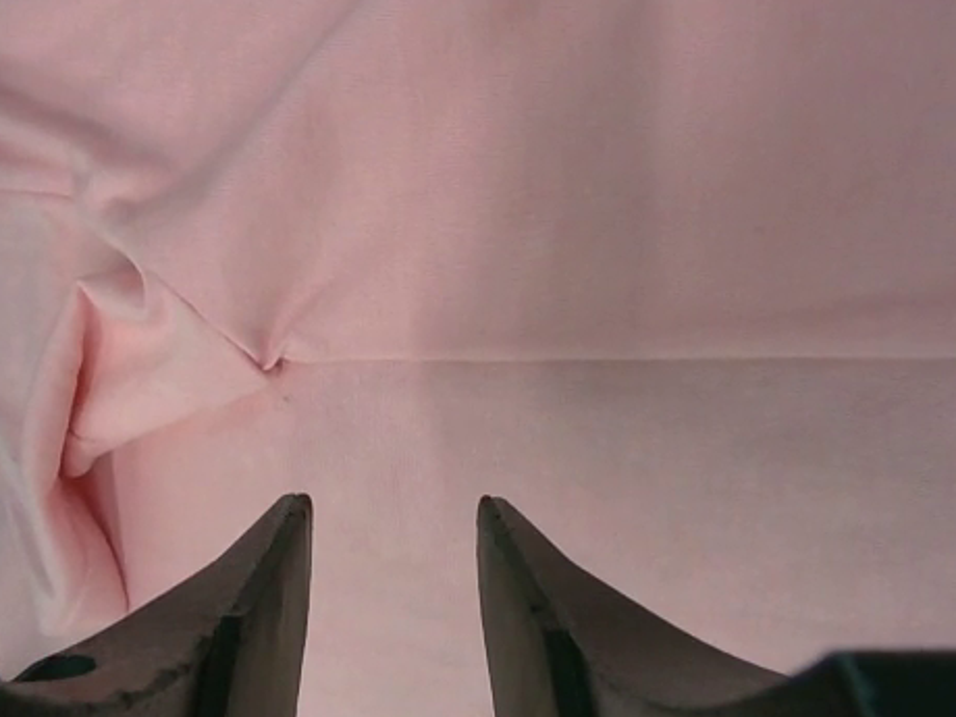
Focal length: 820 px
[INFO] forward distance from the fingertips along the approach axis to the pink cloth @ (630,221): 5.1 centimetres
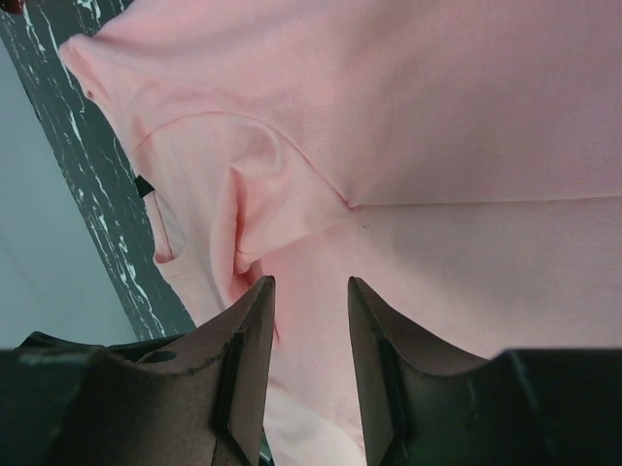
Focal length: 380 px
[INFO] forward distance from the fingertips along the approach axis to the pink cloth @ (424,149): 2.7 centimetres
